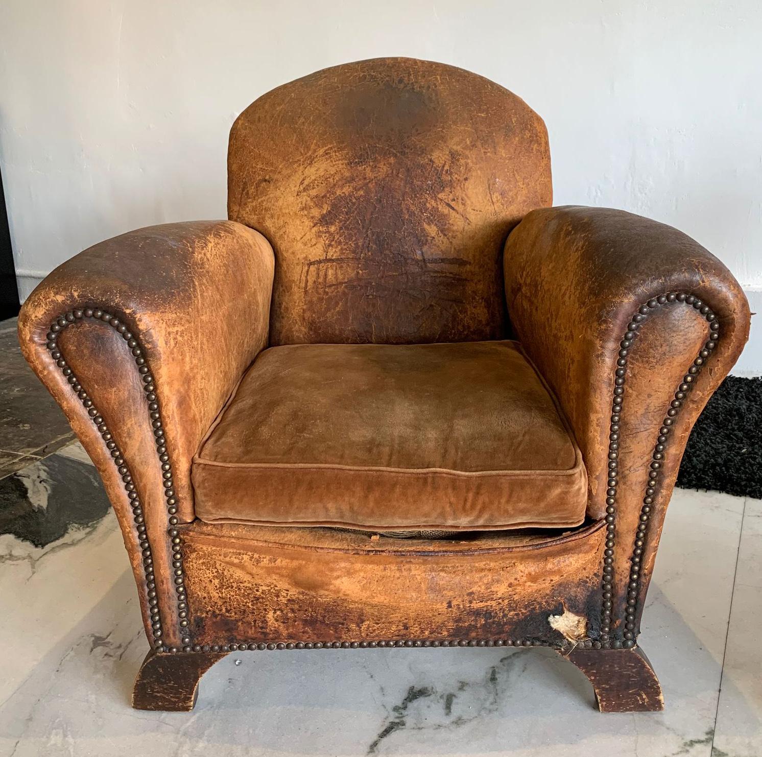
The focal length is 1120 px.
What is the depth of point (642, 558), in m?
1.423
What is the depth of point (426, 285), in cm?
184.6
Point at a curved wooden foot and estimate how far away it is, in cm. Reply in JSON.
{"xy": [620, 679], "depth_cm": 145.1}
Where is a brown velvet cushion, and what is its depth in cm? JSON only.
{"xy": [393, 442], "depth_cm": 139.0}
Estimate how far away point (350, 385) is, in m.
1.531
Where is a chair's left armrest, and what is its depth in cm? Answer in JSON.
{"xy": [623, 362], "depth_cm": 134.5}
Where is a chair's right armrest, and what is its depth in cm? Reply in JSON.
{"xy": [152, 371], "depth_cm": 134.7}
